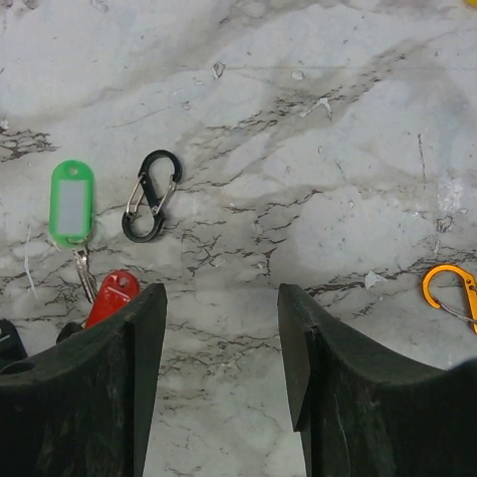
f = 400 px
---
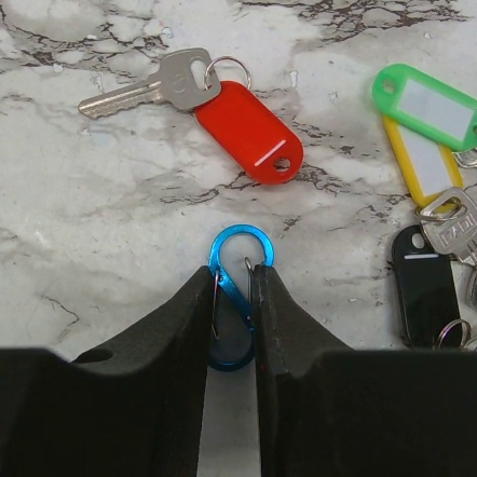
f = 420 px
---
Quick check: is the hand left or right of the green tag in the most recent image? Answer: left
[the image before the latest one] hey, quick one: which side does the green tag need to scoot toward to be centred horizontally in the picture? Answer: right
